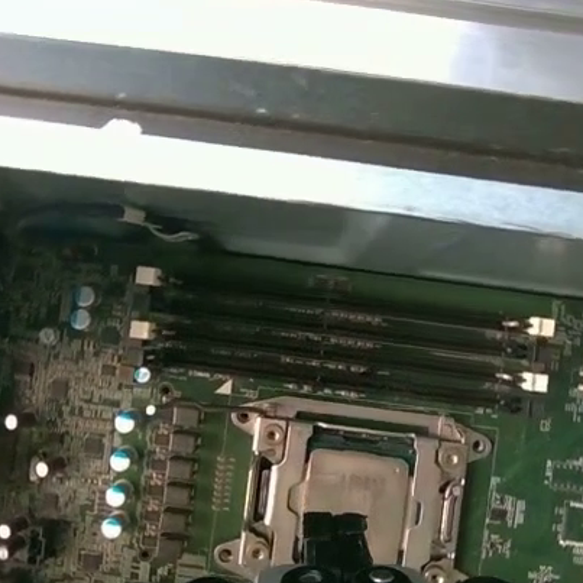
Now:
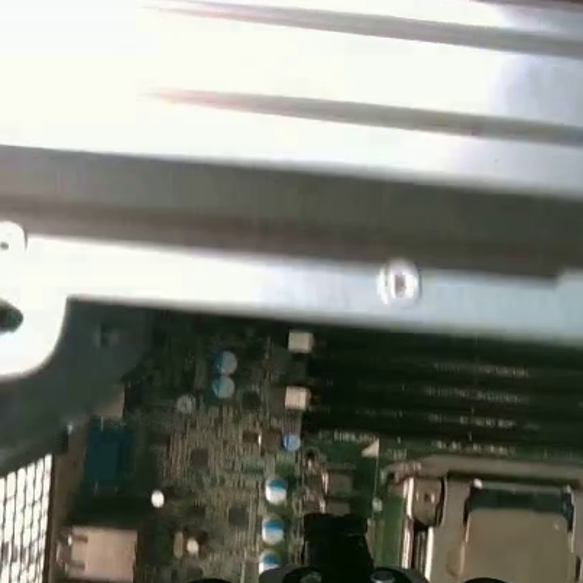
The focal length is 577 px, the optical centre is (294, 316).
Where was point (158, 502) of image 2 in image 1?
[11, 425]
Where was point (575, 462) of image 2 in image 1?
[424, 409]
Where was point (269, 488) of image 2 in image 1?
[119, 418]
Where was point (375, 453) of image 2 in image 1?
[227, 391]
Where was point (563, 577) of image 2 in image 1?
[402, 521]
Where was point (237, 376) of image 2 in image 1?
[98, 310]
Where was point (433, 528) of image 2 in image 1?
[277, 466]
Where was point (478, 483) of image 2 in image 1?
[321, 424]
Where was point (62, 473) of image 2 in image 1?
out of view
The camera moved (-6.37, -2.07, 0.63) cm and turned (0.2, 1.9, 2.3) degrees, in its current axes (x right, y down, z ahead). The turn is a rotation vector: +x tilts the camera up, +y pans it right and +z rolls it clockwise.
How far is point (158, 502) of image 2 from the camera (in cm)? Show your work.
Same point in image 1: (11, 425)
Lens distortion: small
With the camera's turn undone = (11, 425) rotated by (-0.2, -1.9, -2.3) degrees = (-9, 441)
Parallax in x = -9 - 158 = -167 px
Pixels from centre = -9 - 294 = -303 px
Depth = (focal length * move right - pixels from centre * move ahead) / parallax = (577 * (-6.37) - (-303) * 0.63) / (-167) = (-3675.49 - (-190.89)) / (-167) = -3484.6 / (-167) = 20.9 cm
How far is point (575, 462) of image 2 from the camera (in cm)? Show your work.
Same point in image 1: (424, 409)
Lens distortion: small
With the camera's turn undone = (424, 409) rotated by (-0.2, -1.9, -2.3) degrees = (408, 406)
Parallax in x = 408 - 575 = -167 px
Pixels from centre = 408 - 294 = 114 px
Depth = (focal length * move right - pixels from centre * move ahead) / parallax = (577 * (-6.37) - 114 * 0.63) / (-167) = (-3675.49 - 71.82) / (-167) = -3747.31 / (-167) = 22.4 cm
